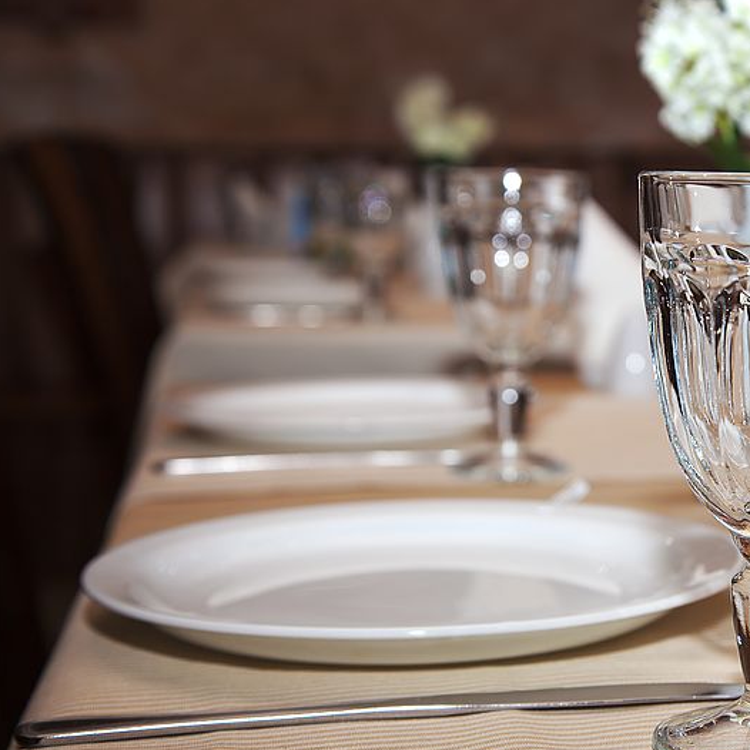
hey which is further back, the silver knife near column 357, row 712 or the white dinner plate near column 414, row 581
(A) the silver knife
(B) the white dinner plate
B
From the camera, how far is the white folded napkin near column 610, row 308?
(A) 137.4 cm
(B) 91.5 cm
(C) 206.3 cm
(D) 60.9 cm
A
What's nearer the camera in this picture, pixel column 504, row 367 or pixel column 184, row 722?
(A) pixel column 504, row 367
(B) pixel column 184, row 722
B
What is the direct line distance between the white folded napkin near column 610, row 308 and the white dinner plate near column 414, row 581?
(A) 53.6 cm
(B) 25.8 cm
A
In the actual world, pixel column 184, row 722 is how far from pixel column 504, row 367?
(A) 27.1 cm
(B) 71.7 cm
(C) 44.1 cm
C
Let me know the depth of pixel column 687, row 385.
(A) 150.1 cm
(B) 70.7 cm
B
Give me the range from the camera to pixel column 692, row 437.
(A) 70.6 cm
(B) 21.0 cm
(C) 38.5 cm
A
What is the Euclidean distance between the silver knife near column 357, row 712 and pixel column 687, row 385?
(A) 3.5 cm
(B) 1.7 cm
(C) 6.9 cm
(D) 13.8 cm
D
